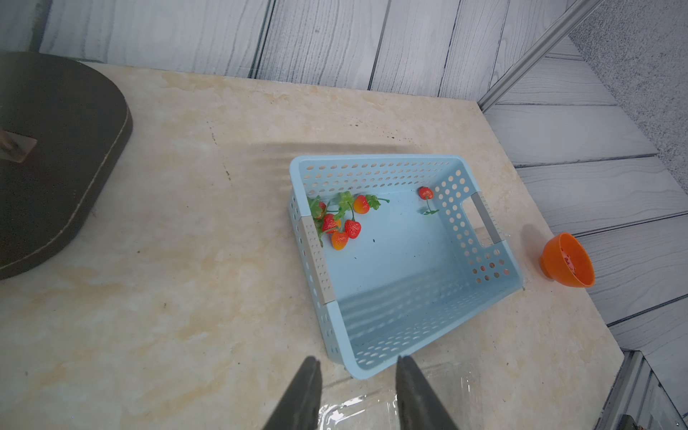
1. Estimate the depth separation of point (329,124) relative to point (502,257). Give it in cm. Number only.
5.7
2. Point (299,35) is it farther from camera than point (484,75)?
no
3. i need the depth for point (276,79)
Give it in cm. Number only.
39.9
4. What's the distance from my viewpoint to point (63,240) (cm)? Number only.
19.8
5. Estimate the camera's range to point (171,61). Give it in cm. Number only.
31.7
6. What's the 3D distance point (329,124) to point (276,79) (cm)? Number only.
11.1
